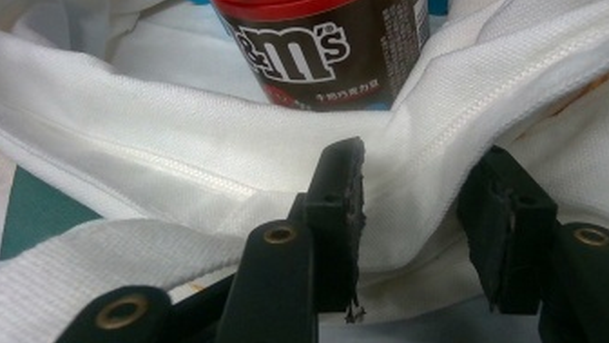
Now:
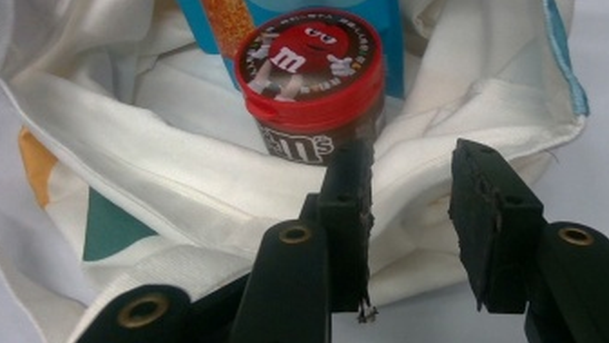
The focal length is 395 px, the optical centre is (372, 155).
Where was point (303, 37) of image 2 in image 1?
out of view
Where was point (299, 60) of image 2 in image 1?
out of view
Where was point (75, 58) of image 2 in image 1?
[10, 5]
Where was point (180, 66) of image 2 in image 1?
[165, 22]
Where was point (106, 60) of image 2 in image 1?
[59, 13]
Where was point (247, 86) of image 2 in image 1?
out of view
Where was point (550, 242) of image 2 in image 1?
on the gripper
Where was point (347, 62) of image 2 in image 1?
out of view
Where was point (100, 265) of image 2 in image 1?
[22, 270]
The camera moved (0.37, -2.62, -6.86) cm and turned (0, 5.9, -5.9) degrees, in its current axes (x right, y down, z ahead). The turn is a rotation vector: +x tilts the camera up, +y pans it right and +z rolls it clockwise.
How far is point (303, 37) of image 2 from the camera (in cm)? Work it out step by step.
In image 1: out of view, so can't triangulate
Depth by eye: about 17.0 cm
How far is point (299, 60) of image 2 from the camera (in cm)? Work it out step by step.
In image 1: out of view, so can't triangulate
Depth by eye: about 16.1 cm
